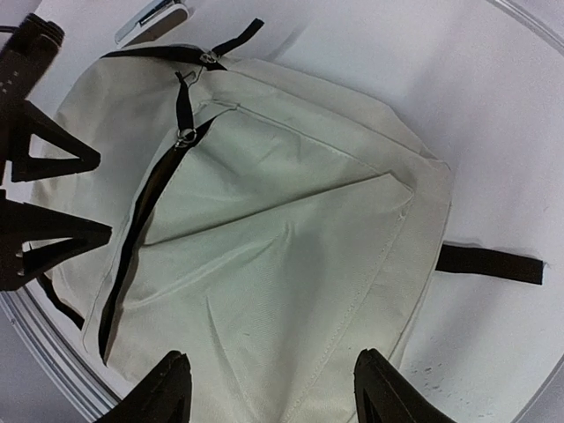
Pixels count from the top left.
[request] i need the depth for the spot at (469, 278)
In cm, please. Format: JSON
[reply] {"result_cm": 24.9}
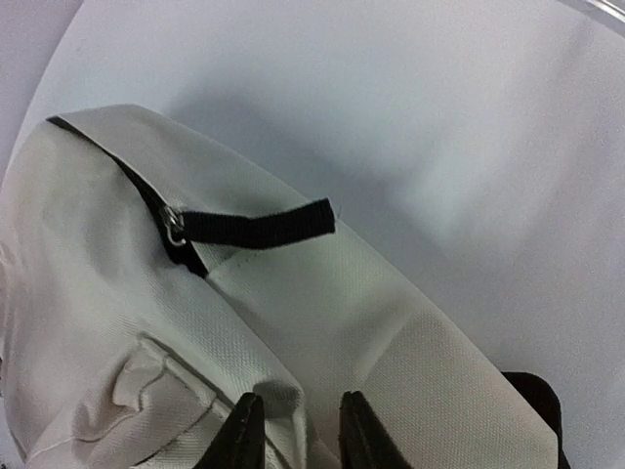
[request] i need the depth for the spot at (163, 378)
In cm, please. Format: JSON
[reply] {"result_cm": 12.9}
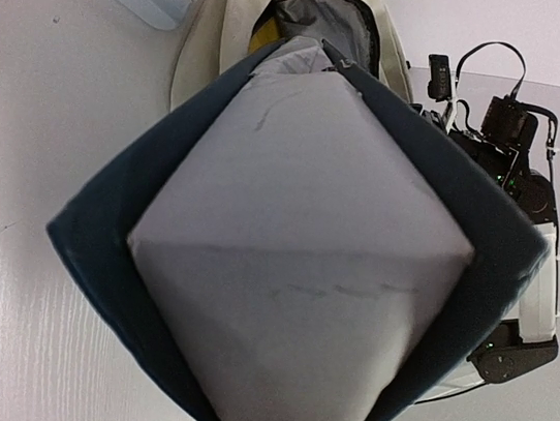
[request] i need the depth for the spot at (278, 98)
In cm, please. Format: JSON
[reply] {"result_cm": 8.2}
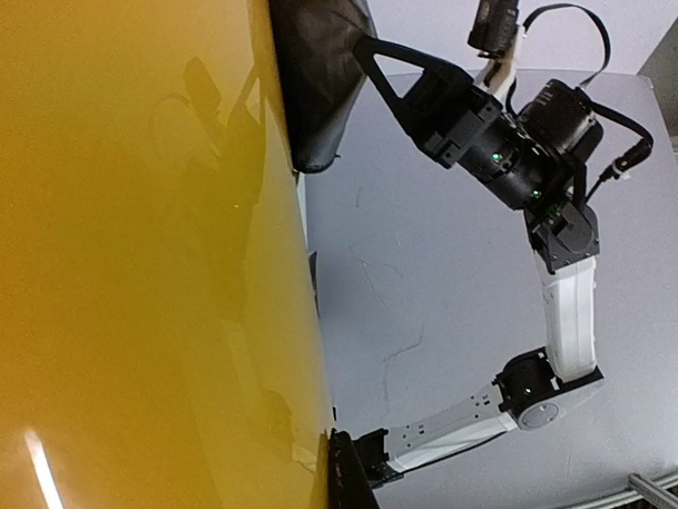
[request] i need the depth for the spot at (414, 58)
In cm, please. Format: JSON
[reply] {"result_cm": 25.2}
